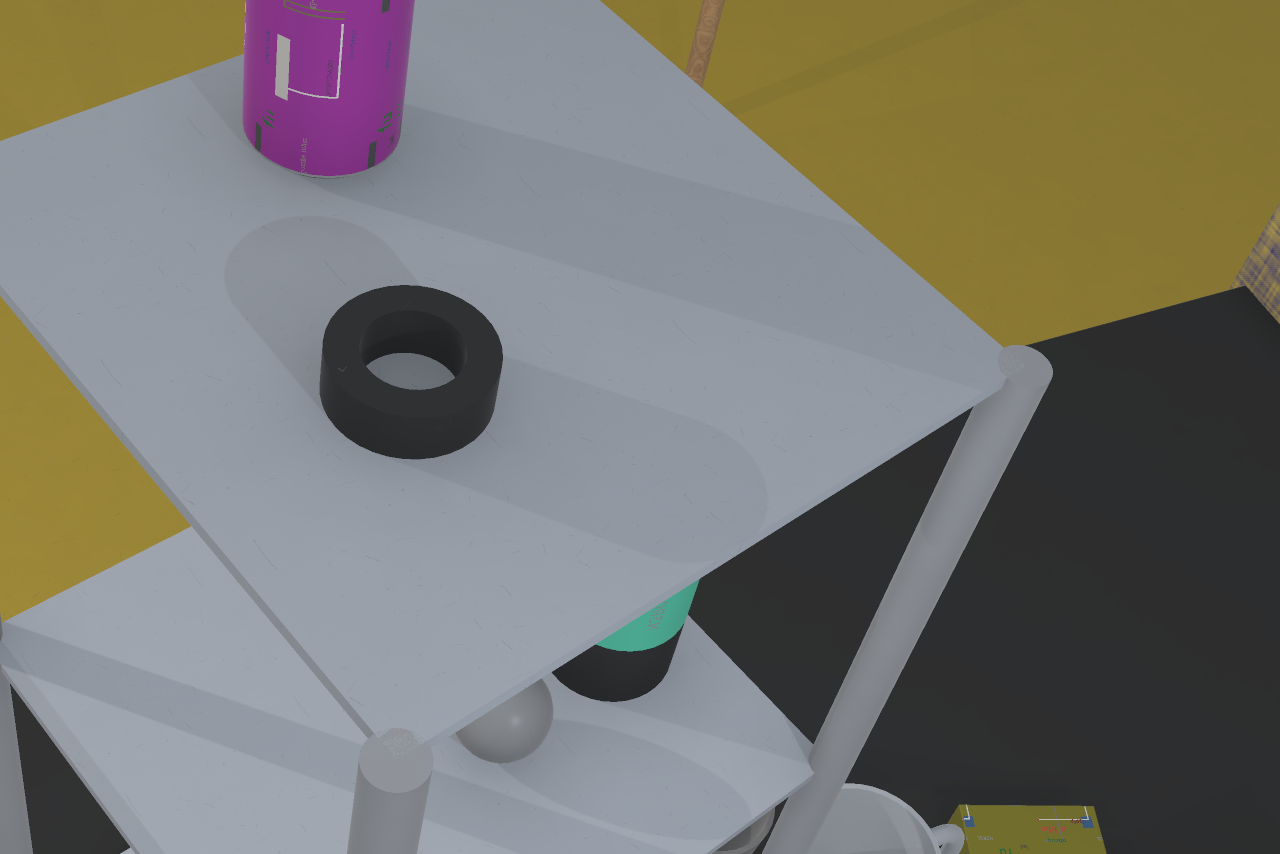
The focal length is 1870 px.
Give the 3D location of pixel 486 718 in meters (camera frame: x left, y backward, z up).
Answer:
(0.062, -0.759, -0.118)

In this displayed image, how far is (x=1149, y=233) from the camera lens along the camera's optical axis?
263.3 cm

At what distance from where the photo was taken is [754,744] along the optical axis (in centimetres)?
81.7

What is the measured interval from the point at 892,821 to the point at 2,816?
45.9cm

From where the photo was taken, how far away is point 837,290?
0.63m

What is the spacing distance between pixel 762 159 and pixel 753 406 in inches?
4.73

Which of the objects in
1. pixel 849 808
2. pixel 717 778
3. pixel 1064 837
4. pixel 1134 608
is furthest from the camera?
pixel 1134 608

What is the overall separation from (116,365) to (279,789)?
0.870 feet

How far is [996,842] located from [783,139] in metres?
1.67

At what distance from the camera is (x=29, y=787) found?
1029 mm

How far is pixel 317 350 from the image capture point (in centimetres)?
57.4

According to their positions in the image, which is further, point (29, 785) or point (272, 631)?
point (29, 785)

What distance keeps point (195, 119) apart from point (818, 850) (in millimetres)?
601

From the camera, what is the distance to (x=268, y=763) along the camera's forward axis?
76.9 centimetres

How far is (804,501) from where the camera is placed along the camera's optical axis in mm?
569

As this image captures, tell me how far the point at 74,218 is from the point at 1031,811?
71.6 centimetres

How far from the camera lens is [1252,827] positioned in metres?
1.16

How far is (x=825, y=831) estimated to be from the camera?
3.412 feet

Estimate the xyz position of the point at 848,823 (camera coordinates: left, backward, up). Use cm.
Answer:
(-11.5, -103.3, -21.9)

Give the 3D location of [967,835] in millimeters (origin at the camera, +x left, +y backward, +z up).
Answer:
(-190, -1083, -237)

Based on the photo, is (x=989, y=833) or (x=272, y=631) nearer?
(x=272, y=631)

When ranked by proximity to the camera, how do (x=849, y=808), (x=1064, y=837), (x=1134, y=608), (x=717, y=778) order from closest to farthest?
(x=717, y=778) < (x=849, y=808) < (x=1064, y=837) < (x=1134, y=608)

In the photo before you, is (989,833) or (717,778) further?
(989,833)
